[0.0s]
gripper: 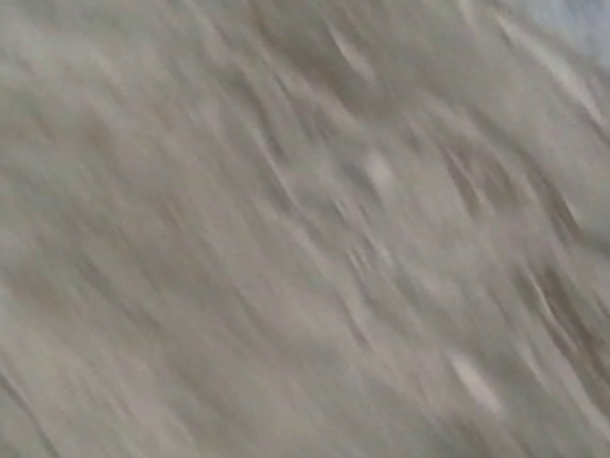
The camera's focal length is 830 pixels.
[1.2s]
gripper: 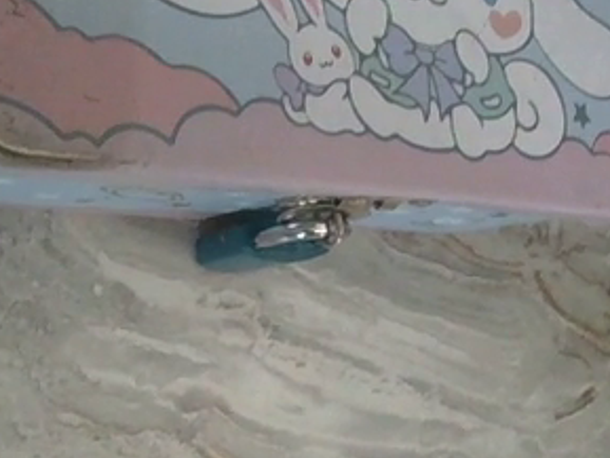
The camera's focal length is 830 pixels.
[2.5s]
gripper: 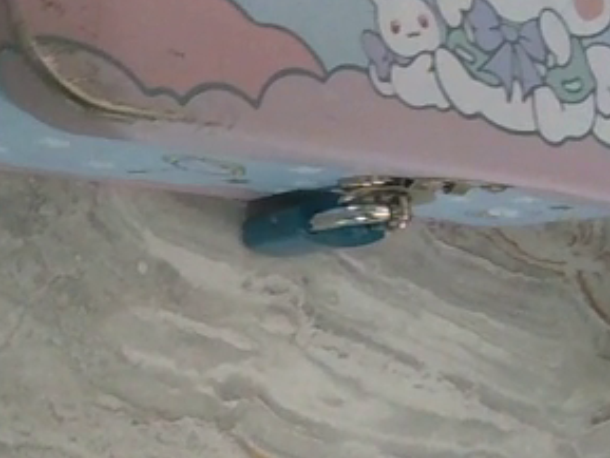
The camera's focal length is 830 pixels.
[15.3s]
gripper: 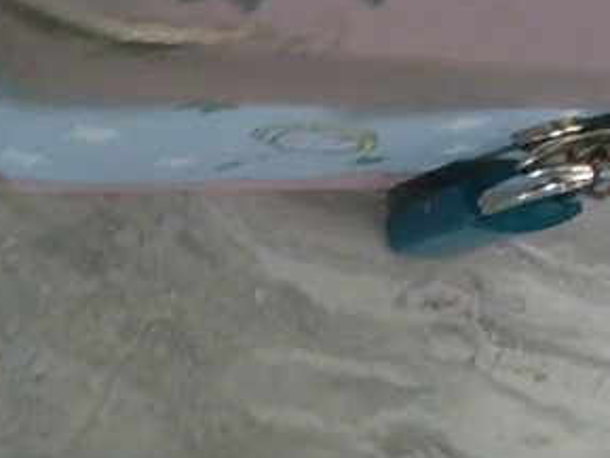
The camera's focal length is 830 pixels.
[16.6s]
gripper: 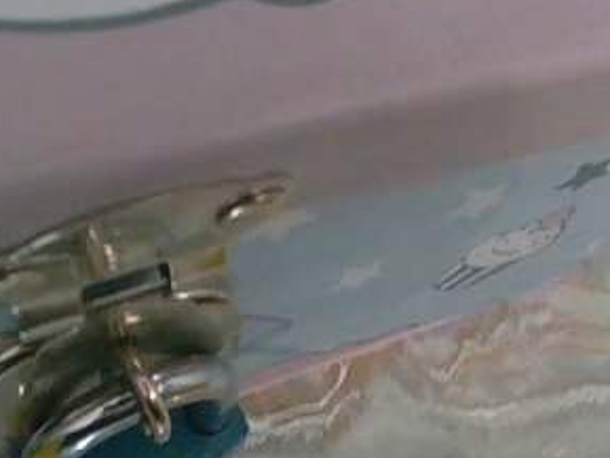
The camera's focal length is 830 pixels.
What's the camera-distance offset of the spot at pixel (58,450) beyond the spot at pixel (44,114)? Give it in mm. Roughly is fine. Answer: 25
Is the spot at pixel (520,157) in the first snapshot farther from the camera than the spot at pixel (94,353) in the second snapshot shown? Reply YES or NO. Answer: YES
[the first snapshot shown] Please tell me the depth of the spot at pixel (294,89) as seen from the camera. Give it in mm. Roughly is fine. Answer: 402
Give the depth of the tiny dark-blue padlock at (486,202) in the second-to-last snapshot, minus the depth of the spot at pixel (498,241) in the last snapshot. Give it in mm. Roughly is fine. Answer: 33
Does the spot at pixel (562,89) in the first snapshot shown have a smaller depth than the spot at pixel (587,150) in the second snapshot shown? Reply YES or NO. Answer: NO
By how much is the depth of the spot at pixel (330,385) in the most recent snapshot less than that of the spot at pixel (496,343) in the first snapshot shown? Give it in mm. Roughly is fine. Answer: 282
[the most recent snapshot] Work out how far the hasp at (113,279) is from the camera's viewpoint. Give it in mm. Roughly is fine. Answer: 63
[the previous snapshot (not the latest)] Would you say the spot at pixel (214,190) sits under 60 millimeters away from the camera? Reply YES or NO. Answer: NO
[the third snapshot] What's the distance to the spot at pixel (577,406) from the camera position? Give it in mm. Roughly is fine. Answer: 271
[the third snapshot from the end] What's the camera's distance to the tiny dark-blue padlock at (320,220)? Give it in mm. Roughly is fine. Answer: 180
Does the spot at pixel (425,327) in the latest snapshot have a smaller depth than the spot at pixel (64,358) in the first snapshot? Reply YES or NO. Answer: YES
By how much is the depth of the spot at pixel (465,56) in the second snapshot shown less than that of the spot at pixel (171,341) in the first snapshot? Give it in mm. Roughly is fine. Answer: 144
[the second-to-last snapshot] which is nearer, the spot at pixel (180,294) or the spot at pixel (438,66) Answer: spot at pixel (438,66)
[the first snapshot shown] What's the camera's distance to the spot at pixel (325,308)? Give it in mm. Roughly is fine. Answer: 355
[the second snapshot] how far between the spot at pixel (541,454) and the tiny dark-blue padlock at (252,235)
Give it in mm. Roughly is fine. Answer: 146
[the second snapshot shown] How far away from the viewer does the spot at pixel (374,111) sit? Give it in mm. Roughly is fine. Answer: 153
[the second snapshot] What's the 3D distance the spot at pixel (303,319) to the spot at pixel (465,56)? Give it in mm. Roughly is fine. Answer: 91
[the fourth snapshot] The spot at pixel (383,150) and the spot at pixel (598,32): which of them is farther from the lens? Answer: spot at pixel (383,150)
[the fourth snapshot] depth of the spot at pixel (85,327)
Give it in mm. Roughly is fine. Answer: 127
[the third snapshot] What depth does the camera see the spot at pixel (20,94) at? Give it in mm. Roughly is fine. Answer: 107
